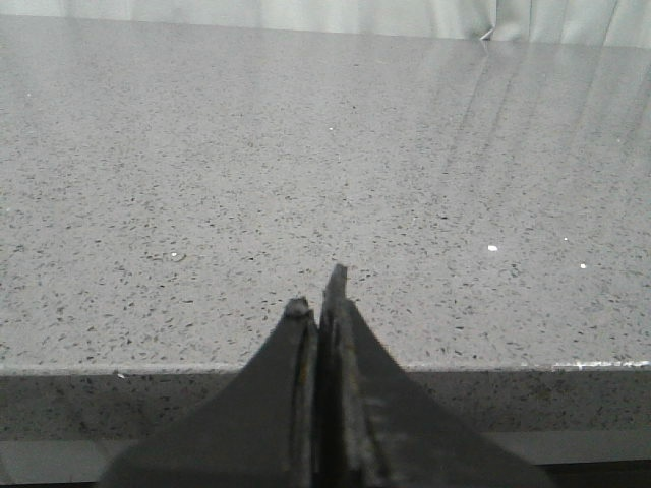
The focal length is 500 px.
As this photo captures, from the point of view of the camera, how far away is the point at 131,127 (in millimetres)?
374

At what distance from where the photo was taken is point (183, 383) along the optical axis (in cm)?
18.3

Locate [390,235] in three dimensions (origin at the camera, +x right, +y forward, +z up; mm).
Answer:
(34, 266, -7)

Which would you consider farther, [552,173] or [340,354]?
[552,173]

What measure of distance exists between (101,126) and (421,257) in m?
0.263

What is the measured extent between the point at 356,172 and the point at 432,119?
0.446 feet

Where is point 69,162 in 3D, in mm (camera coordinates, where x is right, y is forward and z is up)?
(-162, 318, 37)

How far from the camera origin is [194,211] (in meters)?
0.275

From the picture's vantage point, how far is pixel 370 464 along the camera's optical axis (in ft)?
0.199

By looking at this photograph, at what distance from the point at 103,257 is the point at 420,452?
20.9 cm

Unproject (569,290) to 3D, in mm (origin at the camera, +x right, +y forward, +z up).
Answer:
(113, 234, -32)

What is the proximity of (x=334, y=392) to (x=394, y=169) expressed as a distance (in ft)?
0.855

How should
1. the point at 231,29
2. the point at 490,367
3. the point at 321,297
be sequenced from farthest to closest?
the point at 231,29 > the point at 321,297 > the point at 490,367

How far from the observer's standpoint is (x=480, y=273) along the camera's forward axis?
24.1 cm

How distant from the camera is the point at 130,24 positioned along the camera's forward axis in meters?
0.687

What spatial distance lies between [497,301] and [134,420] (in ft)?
0.517

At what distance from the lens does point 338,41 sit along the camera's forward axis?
68.5 centimetres

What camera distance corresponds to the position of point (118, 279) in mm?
222

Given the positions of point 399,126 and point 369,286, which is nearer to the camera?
point 369,286

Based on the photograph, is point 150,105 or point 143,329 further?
point 150,105

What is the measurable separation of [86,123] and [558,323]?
34.3cm

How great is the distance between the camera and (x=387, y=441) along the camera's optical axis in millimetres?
63

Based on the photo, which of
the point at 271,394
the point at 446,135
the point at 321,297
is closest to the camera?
the point at 271,394
